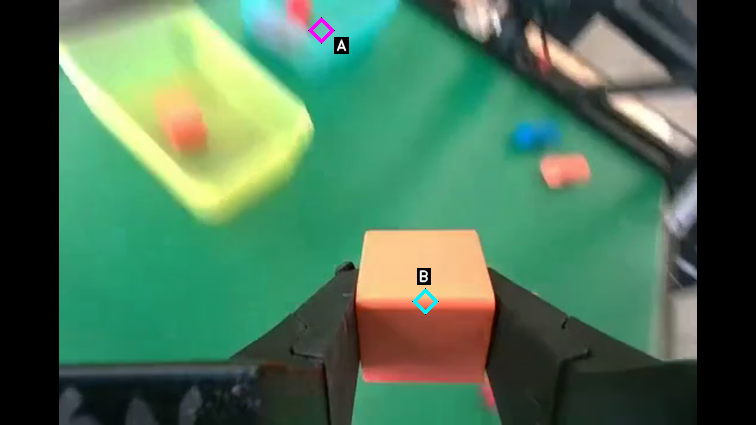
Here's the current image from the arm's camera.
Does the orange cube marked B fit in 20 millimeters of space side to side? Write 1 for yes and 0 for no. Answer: 0
